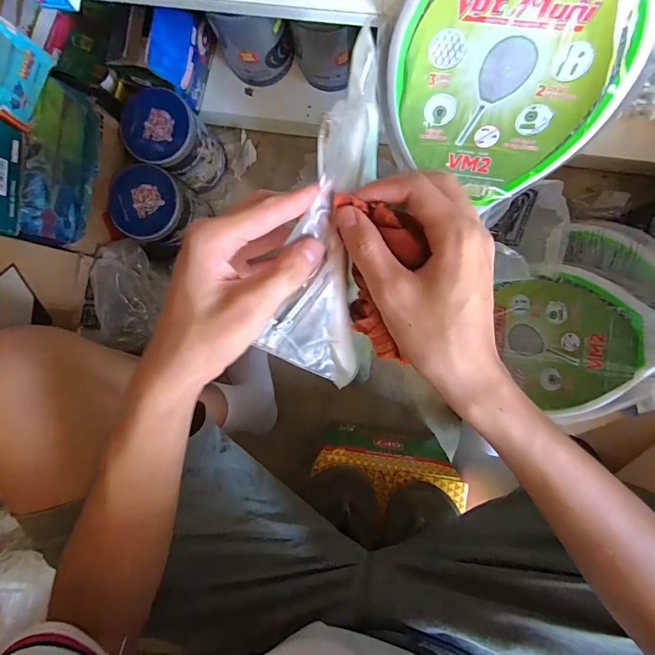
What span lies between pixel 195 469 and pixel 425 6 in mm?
483

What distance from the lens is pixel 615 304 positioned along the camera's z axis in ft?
1.668

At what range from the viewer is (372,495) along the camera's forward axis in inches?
21.47

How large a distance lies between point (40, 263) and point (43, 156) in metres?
0.131

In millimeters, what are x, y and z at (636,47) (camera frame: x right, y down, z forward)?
(275, -249, 349)

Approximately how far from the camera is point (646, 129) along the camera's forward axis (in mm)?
620

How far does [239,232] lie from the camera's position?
0.228m

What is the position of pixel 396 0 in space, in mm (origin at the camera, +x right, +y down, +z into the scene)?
(64, -304, 366)

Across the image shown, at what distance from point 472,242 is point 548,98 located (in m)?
0.300

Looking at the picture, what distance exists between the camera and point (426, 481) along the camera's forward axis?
0.538m

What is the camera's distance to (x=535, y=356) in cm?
60.2

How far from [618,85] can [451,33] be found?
0.548 ft

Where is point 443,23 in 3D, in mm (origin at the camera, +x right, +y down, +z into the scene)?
(107, -282, 364)

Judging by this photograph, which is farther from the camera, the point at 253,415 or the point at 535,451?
the point at 253,415

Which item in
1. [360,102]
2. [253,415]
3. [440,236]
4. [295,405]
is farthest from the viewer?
[295,405]

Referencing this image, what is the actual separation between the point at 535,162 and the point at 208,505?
517mm

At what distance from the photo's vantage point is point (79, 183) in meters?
0.551

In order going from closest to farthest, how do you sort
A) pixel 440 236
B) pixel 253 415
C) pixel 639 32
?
1. pixel 440 236
2. pixel 639 32
3. pixel 253 415

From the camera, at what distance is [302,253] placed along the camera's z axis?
9.43 inches

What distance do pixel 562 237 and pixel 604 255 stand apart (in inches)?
2.48

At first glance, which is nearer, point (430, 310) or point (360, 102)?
point (430, 310)

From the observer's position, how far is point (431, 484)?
0.531 meters

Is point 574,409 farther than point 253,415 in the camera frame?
No
